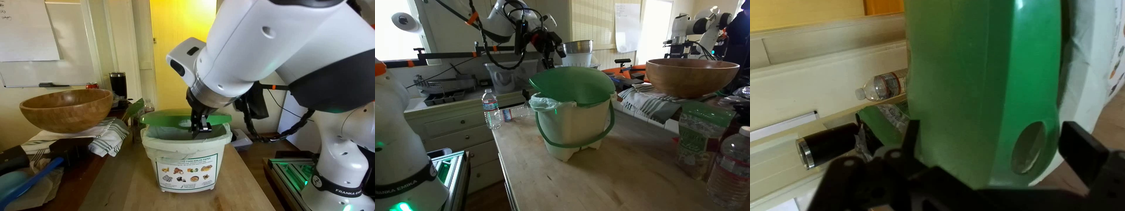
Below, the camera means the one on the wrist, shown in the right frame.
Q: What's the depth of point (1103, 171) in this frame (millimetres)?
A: Close to 97 mm.
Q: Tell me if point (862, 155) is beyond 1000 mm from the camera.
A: No.
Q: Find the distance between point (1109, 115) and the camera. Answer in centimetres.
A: The depth is 39.1 cm.
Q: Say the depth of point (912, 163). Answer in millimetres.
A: Its depth is about 110 mm.
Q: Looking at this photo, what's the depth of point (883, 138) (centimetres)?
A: Point (883, 138) sits about 55.6 cm away.
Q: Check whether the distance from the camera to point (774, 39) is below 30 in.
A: No.
